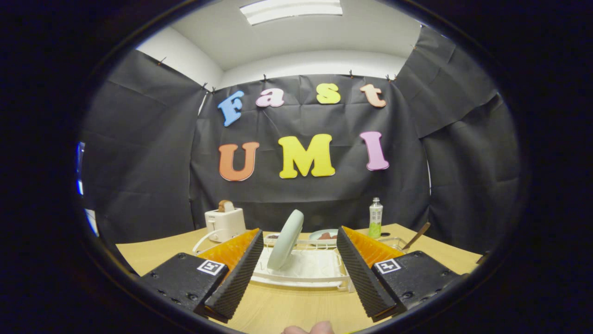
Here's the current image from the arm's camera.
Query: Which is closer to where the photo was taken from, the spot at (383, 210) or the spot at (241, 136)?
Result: The spot at (383, 210)
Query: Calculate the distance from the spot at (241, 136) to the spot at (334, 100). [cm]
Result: 75.4 centimetres
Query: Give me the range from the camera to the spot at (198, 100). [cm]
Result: 93.5 centimetres
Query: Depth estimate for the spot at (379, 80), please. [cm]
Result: 95.5 centimetres
